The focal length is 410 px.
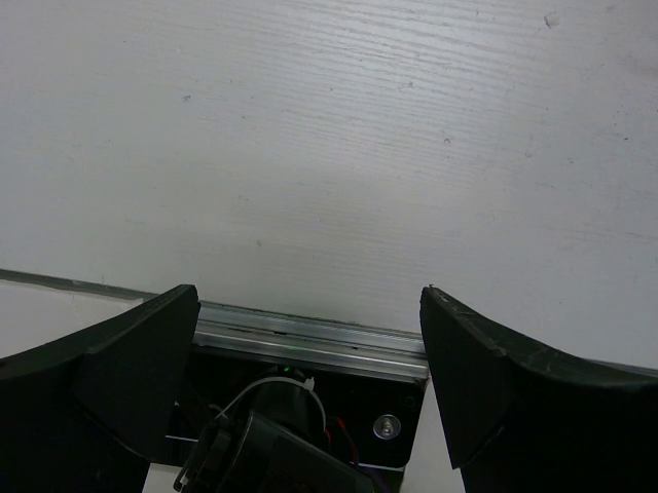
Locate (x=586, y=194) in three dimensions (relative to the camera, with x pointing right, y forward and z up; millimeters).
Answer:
(175, 264, 37)

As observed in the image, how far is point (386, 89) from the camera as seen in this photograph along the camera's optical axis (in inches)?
9.96

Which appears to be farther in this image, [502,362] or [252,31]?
[252,31]

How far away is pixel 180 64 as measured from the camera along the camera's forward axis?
0.825 feet

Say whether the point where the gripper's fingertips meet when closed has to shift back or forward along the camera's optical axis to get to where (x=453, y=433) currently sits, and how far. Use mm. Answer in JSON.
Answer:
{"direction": "back", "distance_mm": 39}

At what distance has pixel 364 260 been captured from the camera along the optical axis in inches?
10.81

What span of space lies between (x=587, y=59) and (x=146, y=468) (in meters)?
0.31

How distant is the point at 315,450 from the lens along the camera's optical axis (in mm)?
185

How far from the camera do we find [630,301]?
278 millimetres

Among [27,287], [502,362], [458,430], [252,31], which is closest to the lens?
[502,362]

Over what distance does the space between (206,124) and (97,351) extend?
203mm

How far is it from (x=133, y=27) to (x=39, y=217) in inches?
5.52

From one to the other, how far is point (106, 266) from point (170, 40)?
155mm

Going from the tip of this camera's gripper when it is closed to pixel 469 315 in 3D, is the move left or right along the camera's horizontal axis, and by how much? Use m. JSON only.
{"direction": "right", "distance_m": 0.045}

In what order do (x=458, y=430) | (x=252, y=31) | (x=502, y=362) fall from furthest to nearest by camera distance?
1. (x=252, y=31)
2. (x=458, y=430)
3. (x=502, y=362)

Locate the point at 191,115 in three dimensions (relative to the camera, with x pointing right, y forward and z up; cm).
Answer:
(-8.3, 25.8, 8.7)

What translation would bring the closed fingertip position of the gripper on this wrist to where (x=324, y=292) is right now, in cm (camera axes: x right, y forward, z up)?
(0.8, 13.0, -1.2)

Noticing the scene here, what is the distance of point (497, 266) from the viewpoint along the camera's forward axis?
27.4 centimetres

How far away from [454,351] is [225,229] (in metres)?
0.20

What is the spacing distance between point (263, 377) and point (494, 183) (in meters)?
0.20

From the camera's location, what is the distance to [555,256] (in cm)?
27.2

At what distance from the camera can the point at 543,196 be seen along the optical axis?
26.5cm

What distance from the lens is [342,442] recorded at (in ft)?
0.97

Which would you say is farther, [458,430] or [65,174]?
[65,174]

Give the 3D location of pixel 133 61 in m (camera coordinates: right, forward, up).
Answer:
(-0.118, 0.251, 0.119)

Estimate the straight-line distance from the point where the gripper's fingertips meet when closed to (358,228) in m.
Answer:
0.13

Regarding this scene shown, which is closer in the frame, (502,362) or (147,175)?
(502,362)
